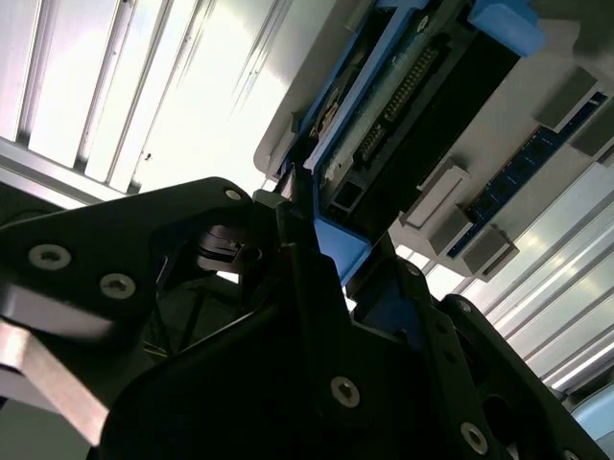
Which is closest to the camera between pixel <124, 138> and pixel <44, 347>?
Pixel <44, 347>.
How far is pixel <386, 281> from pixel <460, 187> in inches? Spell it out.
Seven inches.
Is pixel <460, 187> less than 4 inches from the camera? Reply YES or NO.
NO.
